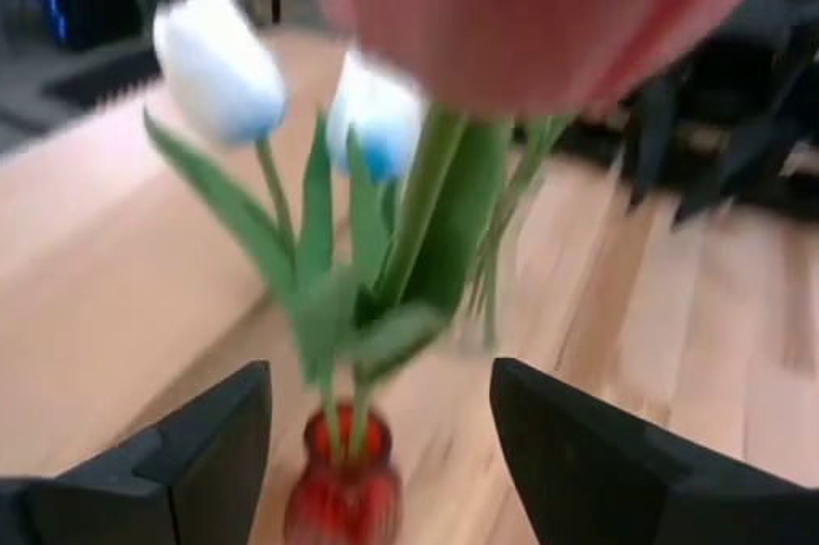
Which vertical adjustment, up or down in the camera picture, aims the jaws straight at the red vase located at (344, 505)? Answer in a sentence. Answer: In the gripper's camera frame, the direction toward the red vase located at (344, 505) is down.
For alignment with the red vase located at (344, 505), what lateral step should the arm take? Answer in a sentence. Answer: Relative to the jaws, the side-to-side position of the red vase located at (344, 505) is 0.3 inches left.
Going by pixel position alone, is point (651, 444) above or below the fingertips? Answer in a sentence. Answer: Point (651, 444) appears below the fingertips in the frame.
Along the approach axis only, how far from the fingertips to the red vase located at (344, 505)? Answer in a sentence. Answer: Measured along the approach axis, the fingertips are short of the red vase located at (344, 505) by 3.6 inches.
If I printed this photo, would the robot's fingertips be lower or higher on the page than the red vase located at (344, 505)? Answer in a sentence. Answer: In the photo, the robot's fingertips appear higher than the red vase located at (344, 505).
